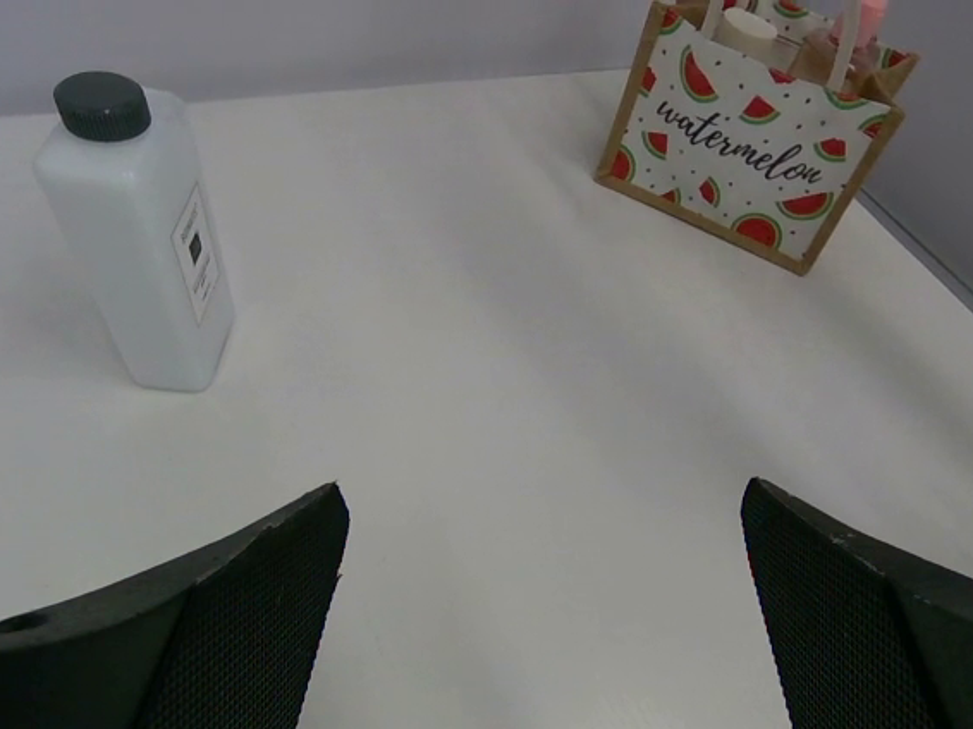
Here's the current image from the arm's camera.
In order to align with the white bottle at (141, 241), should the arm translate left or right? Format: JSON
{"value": "left"}
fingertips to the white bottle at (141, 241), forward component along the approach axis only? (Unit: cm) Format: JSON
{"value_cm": 17.7}
